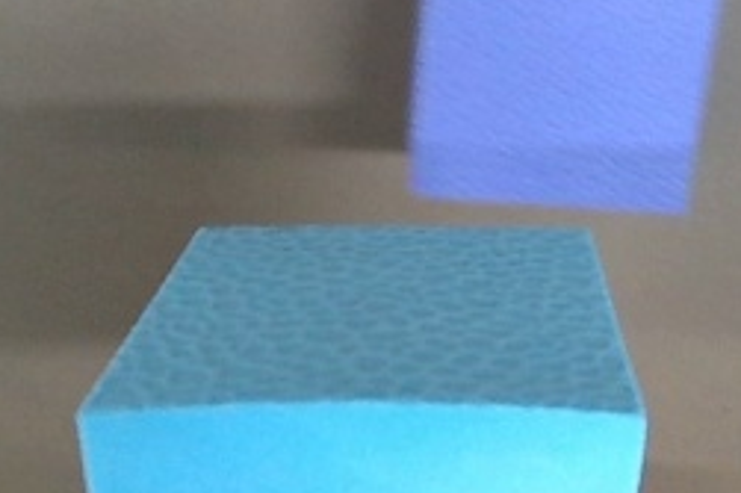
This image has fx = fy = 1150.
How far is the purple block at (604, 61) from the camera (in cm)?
23.5
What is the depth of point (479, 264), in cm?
16.0
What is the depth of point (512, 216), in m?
0.30
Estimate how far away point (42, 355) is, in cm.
31.7
